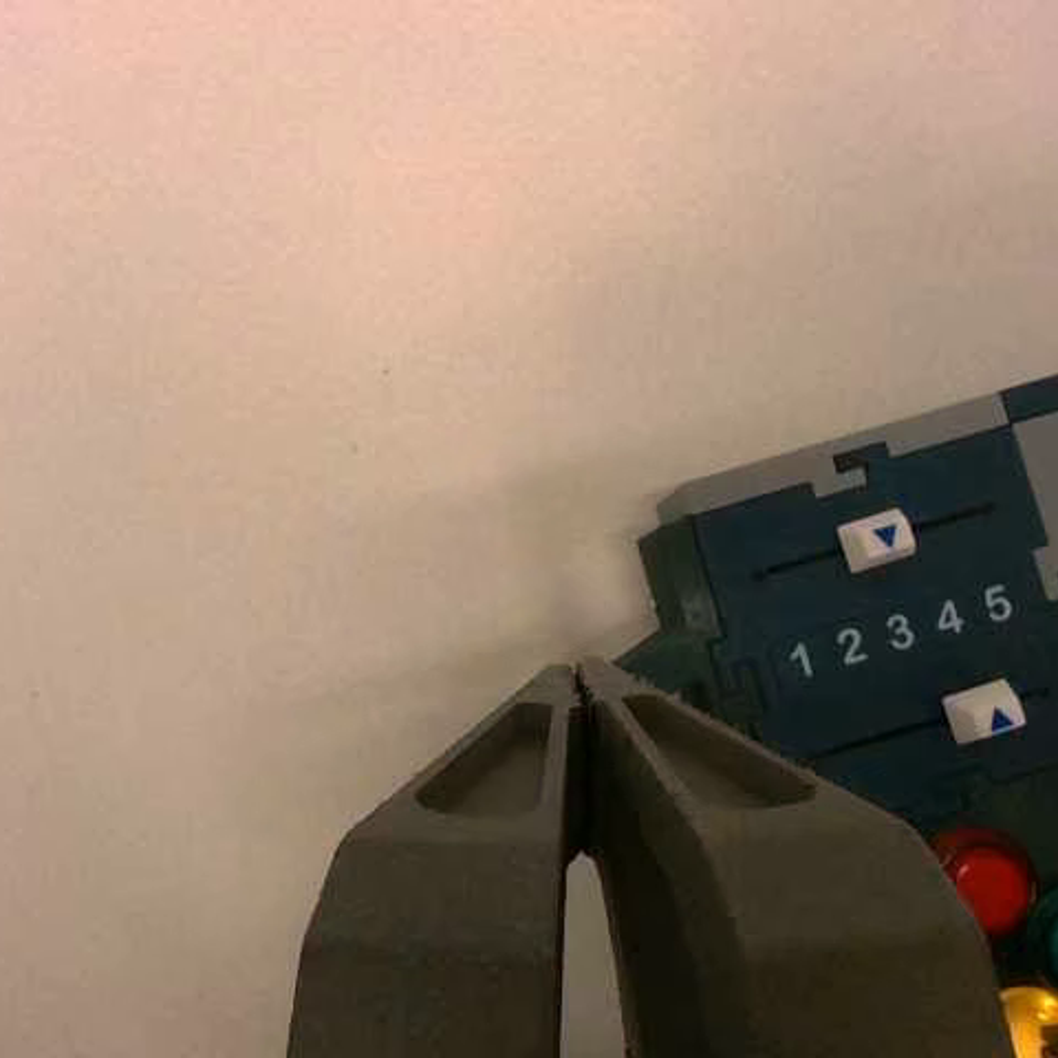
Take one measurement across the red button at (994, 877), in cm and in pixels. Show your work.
Real size ≈ 2.9 cm
Edges: (963, 828), (1022, 921)
Size in the image = √((1022 − 963)² + (921 − 828)²) = 110 px
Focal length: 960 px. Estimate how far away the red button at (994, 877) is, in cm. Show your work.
Depth = focal length × real size ÷ size in the image = 960 × 2.9 ÷ 110 = 25.3 cm
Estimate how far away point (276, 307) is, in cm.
38.3
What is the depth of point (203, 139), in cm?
38.9
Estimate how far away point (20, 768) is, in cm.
37.9
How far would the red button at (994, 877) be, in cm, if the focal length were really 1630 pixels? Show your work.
Depth = focal length × real size ÷ size in the image = 1630 × 2.9 ÷ 110 = 43.0 cm
